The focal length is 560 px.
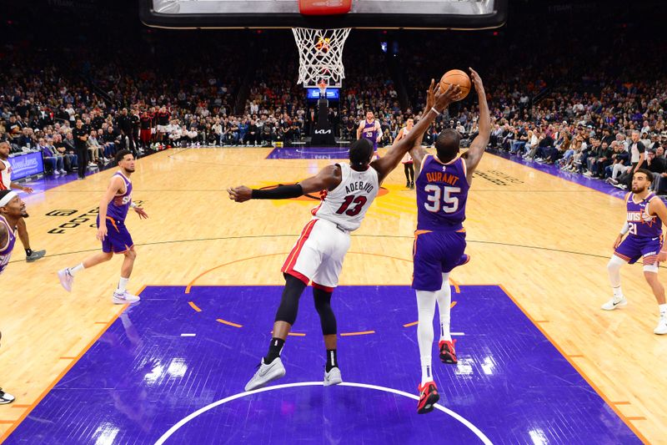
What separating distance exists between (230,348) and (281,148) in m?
19.2

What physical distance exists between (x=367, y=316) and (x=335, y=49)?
12.6 meters

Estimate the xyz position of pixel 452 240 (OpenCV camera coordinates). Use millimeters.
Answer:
(886, 137, 4203)

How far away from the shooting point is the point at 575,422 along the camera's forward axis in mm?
4000

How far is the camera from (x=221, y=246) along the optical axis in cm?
862

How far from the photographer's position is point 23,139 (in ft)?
48.9

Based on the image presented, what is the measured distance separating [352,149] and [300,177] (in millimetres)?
11193

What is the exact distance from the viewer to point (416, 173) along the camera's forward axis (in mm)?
4527

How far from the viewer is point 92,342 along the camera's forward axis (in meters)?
5.25

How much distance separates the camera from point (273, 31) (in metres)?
32.3

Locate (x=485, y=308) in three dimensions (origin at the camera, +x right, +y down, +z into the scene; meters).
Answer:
(1.65, 0.93, 6.12)

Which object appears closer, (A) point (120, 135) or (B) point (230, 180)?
(B) point (230, 180)

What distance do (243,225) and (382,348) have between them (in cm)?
540

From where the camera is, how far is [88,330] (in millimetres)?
5543

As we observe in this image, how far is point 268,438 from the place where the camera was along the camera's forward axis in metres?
3.76

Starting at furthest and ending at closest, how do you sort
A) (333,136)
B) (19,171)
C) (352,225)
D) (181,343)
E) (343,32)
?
(333,136) > (343,32) > (19,171) > (181,343) > (352,225)

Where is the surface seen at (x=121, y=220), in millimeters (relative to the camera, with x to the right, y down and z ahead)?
(-2321, -18, 6168)

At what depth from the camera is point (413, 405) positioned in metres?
4.21

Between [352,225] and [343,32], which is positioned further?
[343,32]

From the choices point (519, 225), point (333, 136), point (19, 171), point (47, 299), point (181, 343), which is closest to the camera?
point (181, 343)

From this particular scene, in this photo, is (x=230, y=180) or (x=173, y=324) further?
(x=230, y=180)

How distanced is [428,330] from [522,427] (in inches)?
35.9

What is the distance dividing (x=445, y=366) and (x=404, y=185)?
381 inches
